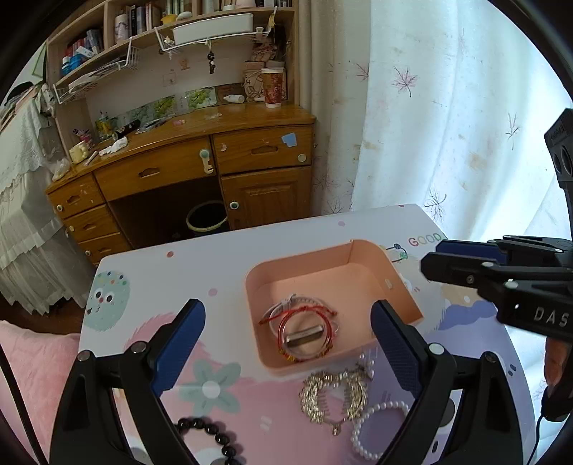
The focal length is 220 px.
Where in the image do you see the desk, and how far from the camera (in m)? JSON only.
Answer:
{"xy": [161, 283], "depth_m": 0.291}

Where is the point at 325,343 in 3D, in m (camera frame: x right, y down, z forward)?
(0.044, 0.111, 0.223)

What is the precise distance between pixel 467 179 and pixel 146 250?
55.8 cm

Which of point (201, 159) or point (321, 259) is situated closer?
point (321, 259)

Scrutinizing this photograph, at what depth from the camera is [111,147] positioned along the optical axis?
577 mm

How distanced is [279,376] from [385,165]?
0.433 metres

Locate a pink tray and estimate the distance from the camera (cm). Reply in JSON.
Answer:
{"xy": [362, 261], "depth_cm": 29.6}

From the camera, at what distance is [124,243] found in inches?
31.97

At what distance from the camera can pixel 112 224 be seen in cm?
73.3

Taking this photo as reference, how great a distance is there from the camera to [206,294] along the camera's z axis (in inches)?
11.06

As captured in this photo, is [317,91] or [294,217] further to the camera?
[294,217]

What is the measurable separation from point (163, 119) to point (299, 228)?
2.972 ft

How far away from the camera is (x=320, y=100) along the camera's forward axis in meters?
0.603

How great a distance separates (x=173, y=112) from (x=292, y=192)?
813 mm

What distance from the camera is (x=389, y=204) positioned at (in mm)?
475

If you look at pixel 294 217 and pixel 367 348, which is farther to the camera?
pixel 294 217

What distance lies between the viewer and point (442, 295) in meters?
0.262

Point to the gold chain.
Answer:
(333, 393)

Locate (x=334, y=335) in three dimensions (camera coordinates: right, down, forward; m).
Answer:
(0.057, 0.107, 0.235)

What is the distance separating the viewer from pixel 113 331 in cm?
22.8
